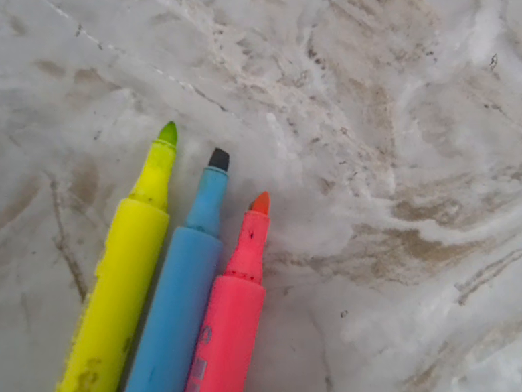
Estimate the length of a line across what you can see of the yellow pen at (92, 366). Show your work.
True size ≈ 1.4 cm
Edge pixels: (68, 359), (120, 376)
Apparent size = √((120 - 68)² + (376 - 359)²) = 55 px
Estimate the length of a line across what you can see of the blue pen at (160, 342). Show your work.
True size ≈ 1.4 cm
Edge pixels: (140, 336), (194, 353)
Apparent size = √((194 - 140)² + (353 - 336)²) = 57 px
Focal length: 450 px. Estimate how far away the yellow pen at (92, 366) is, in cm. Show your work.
Depth = focal length × true size / apparent size = 450 × 1.4 / 55 = 11.5 cm
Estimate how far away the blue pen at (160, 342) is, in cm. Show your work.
Depth = focal length × true size / apparent size = 450 × 1.4 / 57 = 11.1 cm
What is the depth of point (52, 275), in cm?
13.5
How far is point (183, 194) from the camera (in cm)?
14.4
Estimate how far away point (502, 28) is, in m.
0.168
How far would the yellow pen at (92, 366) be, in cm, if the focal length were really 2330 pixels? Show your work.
Depth = focal length × true size / apparent size = 2330 × 1.4 / 55 = 59.3 cm
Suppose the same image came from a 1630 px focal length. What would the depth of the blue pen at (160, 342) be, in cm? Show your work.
Depth = focal length × true size / apparent size = 1630 × 1.4 / 57 = 40.0 cm
